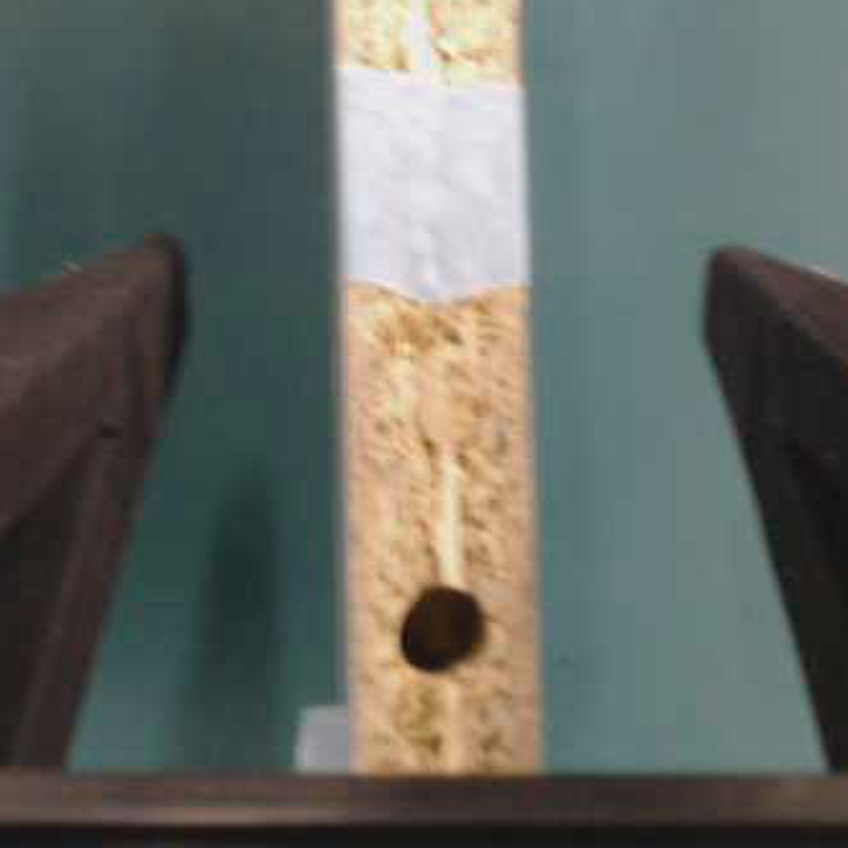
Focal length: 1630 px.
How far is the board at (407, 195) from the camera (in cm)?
11.3
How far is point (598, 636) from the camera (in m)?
0.149
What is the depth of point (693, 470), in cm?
15.1
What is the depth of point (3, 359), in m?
0.102
